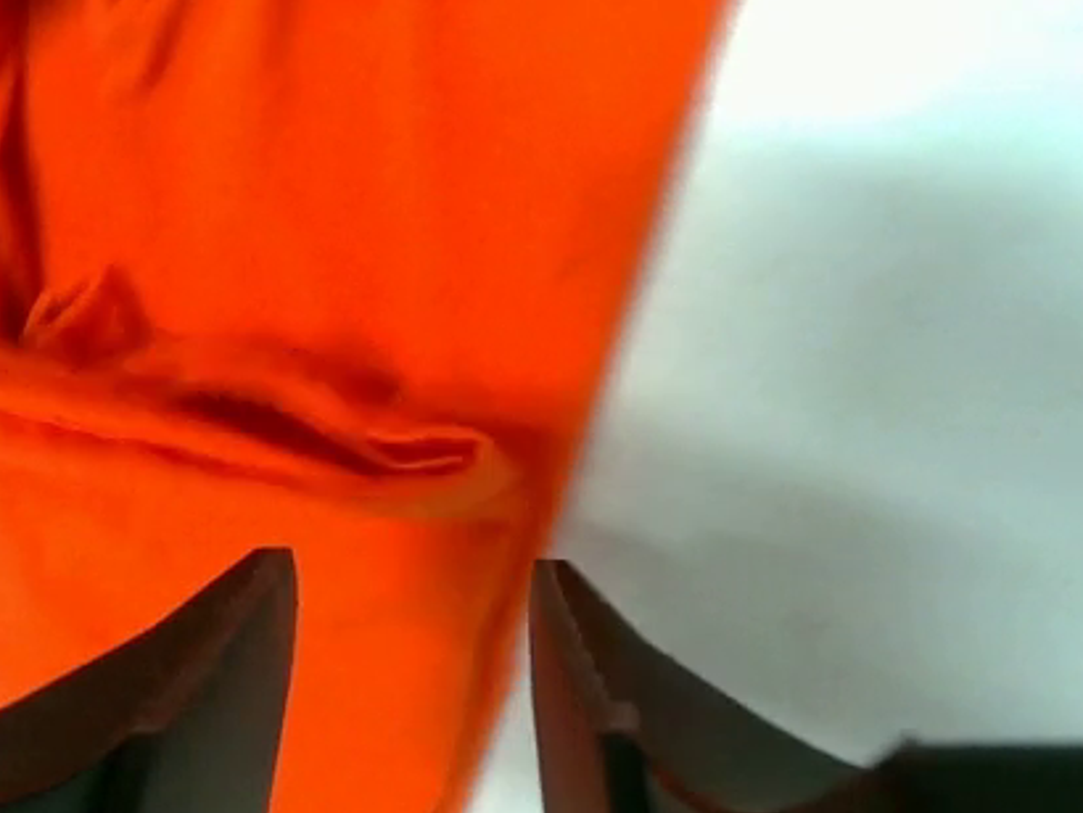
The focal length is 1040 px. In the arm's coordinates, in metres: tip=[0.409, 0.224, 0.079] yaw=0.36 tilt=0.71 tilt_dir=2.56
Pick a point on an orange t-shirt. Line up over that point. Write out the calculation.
Orange t-shirt: pixel (188, 164)
Spot straight below the gripper: (566, 461)
Offset right in the picture ~ -0.087 m
Offset up in the picture ~ 0.054 m
Picture right, in the arm's axes = (cos(yaw), sin(yaw)) = (cos(0.36), sin(0.36)) = (0.936, 0.352)
Picture up, in the arm's axes = (-sin(yaw), cos(yaw)) = (-0.352, 0.936)
Move = offset right * picture right + offset up * picture up = -0.087 * (0.936, 0.352) + 0.054 * (-0.352, 0.936) = (-0.100, 0.020) m
New position = tip + move = (0.409, 0.224) + (-0.100, 0.020) = (0.309, 0.244) m
Length of the move = sqrt((-0.100)**2 + 0.020**2) = 0.102 m
Lined up before moving (within 0.02 m)? 0.102 >= 0.02, so no
